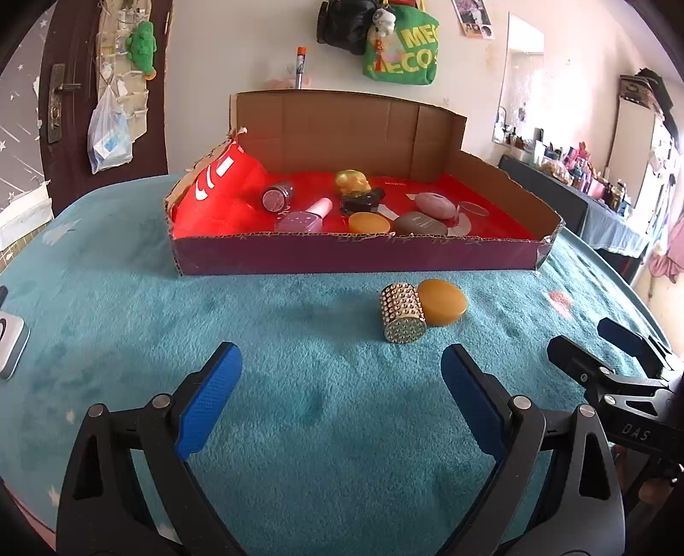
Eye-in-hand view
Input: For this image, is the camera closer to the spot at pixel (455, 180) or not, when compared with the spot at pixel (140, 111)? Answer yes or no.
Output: yes
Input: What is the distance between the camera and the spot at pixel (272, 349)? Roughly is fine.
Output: It's roughly 0.14 m from the lens.
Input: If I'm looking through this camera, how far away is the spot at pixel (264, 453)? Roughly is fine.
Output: It's 0.09 m away.
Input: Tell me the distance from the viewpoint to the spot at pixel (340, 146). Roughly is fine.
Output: The depth is 0.38 m.
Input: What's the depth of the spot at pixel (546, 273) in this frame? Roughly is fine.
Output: It's 0.24 m away.
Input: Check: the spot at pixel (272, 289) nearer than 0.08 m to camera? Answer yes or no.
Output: no
